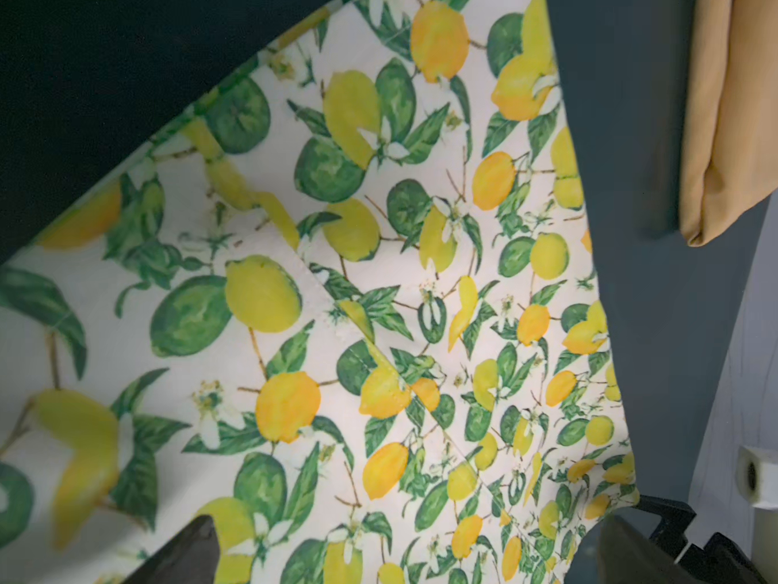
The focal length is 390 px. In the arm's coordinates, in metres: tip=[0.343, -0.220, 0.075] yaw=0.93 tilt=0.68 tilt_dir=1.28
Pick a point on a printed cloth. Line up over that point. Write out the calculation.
Printed cloth: pixel (337, 323)
Where the gripper would land: (312, 451)
Offset right in the picture ≈ 0.012 m
Offset up in the picture ≈ 0.040 m
Picture right, in the arm's axes = (cos(yaw), sin(yaw)) = (cos(0.93), sin(0.93)) = (0.598, 0.802)
Picture up, in the arm's axes = (-sin(yaw), cos(yaw)) = (-0.802, 0.598)
Move = offset right × picture right + offset up × picture up = 0.012 × (0.598, 0.802) + 0.040 × (-0.802, 0.598) = (-0.025, 0.034) m
Goal = tip + move = (0.343, -0.220) + (-0.025, 0.034) = (0.318, -0.186) m
Distance to move = √((-0.025)² + 0.034²) = 0.042 m
Lined up before moving (within 0.02 m)? 0.042 ≥ 0.02, so no
